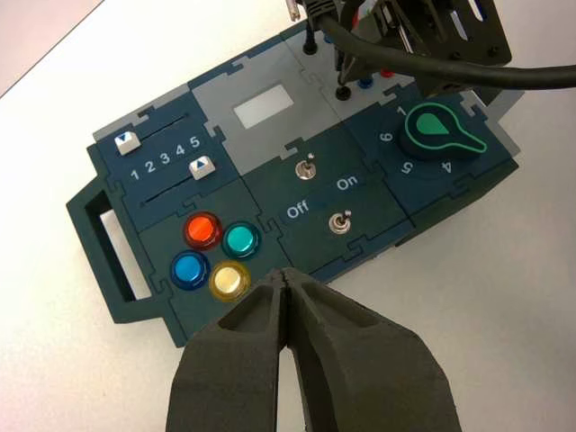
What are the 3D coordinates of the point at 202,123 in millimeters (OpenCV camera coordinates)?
(-76, -83, 345)

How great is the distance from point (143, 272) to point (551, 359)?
37.2 centimetres

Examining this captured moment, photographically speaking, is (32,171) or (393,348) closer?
(393,348)

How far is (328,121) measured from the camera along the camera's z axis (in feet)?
1.12

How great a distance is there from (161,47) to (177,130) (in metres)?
0.18

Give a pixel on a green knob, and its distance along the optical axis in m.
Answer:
(438, 134), 0.313 m

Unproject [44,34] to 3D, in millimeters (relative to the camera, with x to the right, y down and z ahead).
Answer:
(-295, -221, 449)

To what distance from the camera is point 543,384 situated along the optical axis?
366 mm

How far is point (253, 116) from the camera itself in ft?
1.13

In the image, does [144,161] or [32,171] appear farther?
[32,171]

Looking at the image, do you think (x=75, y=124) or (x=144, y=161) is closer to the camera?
(x=144, y=161)

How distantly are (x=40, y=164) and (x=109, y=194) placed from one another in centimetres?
16.0

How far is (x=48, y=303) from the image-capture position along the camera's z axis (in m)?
0.38

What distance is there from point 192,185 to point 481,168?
0.780ft

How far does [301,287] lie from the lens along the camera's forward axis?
117 millimetres

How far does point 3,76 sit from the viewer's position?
1.430 ft

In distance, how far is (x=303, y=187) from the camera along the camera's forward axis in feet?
1.07

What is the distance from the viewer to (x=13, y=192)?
40.9 cm
